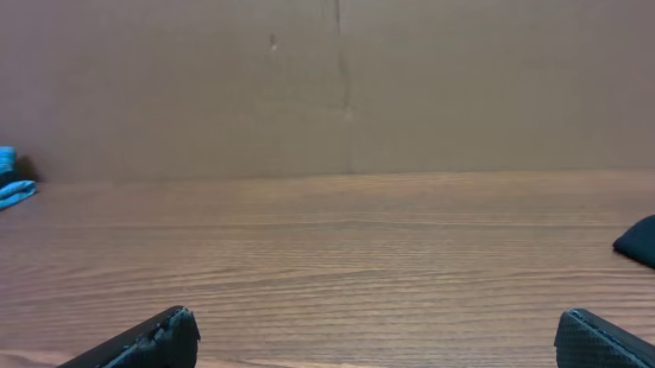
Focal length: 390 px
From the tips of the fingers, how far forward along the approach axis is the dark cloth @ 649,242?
10.9 inches
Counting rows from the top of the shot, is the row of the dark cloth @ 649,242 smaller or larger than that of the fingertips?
smaller
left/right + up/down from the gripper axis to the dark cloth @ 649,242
11.4 inches right, 6.0 inches down
